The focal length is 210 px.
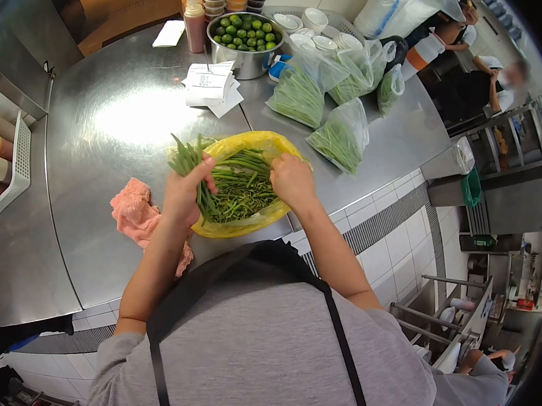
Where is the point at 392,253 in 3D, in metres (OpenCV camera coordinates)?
(1.059, 0.432, 1.574)

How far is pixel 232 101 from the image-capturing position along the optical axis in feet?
1.419

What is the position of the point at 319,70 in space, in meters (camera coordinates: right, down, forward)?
(0.120, -0.305, 0.411)

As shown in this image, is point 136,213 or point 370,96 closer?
point 136,213

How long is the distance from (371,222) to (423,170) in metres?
1.072

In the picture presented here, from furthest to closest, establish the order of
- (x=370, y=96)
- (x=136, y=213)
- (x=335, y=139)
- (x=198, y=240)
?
(x=370, y=96) > (x=335, y=139) > (x=198, y=240) > (x=136, y=213)

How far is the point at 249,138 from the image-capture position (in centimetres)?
37.3

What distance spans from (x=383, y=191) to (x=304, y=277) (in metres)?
1.660

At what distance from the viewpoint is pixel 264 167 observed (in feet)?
1.434

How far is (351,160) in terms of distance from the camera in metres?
0.448

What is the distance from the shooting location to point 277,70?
17.46 inches

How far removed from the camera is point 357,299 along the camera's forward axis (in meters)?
0.325

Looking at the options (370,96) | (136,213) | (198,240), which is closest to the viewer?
(136,213)

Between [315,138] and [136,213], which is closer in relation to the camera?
[136,213]

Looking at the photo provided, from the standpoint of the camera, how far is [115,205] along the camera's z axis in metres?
0.354

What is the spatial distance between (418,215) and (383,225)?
0.550m

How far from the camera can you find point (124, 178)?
1.216ft

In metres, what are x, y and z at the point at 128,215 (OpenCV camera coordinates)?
(-0.265, 0.023, 0.328)

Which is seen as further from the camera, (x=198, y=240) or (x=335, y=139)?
(x=335, y=139)

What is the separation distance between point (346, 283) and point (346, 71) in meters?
0.456

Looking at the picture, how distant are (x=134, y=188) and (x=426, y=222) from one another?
2396 millimetres

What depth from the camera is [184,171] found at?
27.2 cm

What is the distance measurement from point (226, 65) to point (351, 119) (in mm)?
320
